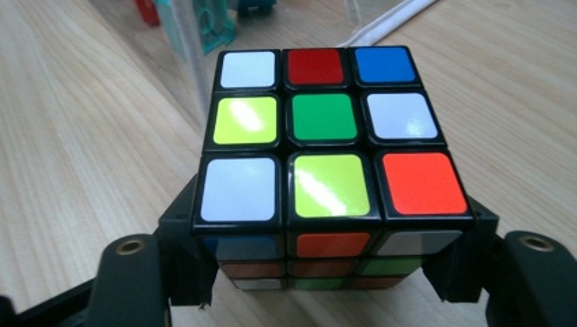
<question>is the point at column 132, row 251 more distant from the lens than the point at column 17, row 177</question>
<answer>No.</answer>
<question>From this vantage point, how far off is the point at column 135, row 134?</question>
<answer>0.142 meters.</answer>
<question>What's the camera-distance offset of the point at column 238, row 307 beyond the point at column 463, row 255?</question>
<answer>0.035 meters.</answer>
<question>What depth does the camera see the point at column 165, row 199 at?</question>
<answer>0.123 meters.</answer>
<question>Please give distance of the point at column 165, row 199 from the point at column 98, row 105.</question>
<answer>0.071 meters.</answer>
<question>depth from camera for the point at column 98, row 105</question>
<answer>0.153 meters.</answer>
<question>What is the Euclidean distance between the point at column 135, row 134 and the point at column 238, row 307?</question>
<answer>0.094 meters.</answer>
